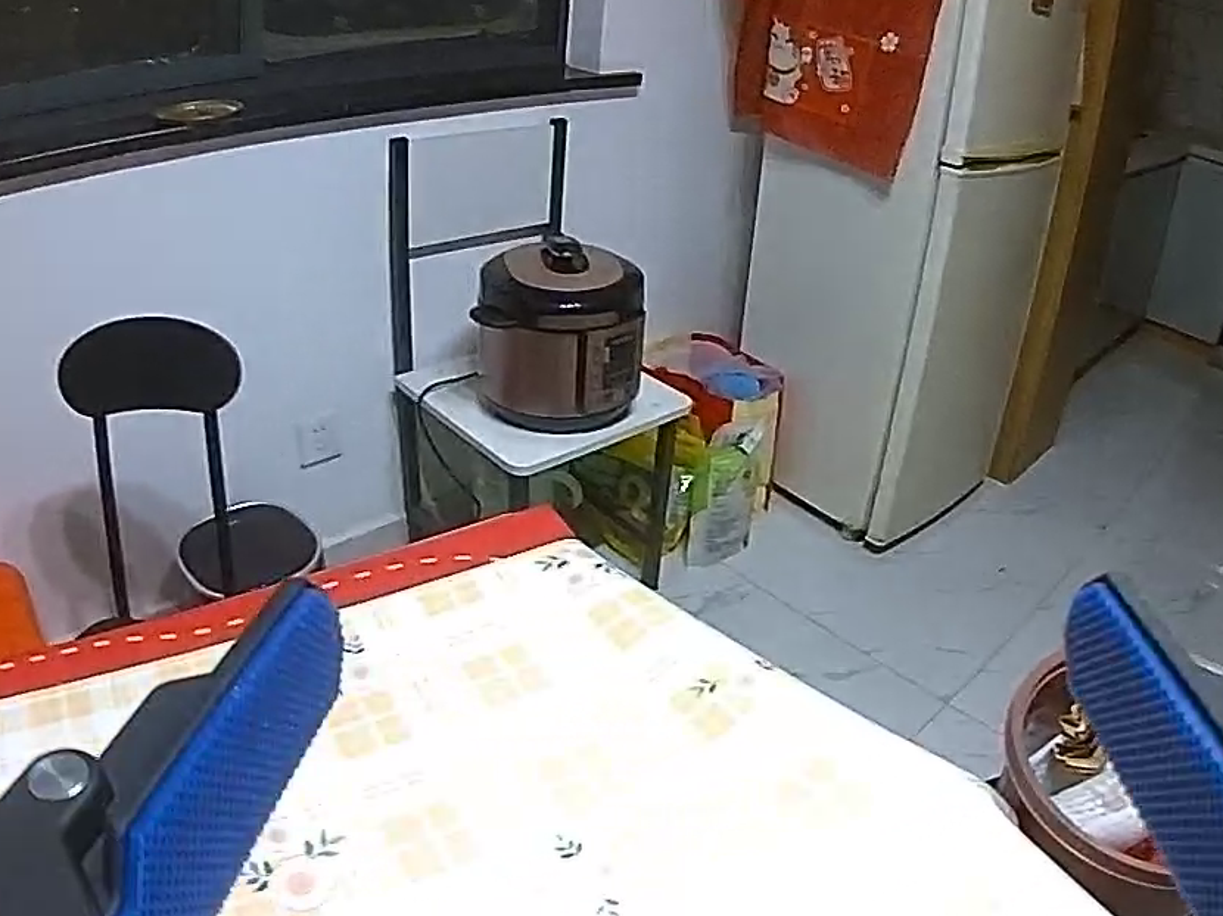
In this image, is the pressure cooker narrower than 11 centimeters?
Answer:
no
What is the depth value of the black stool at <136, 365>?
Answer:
91.6 centimeters
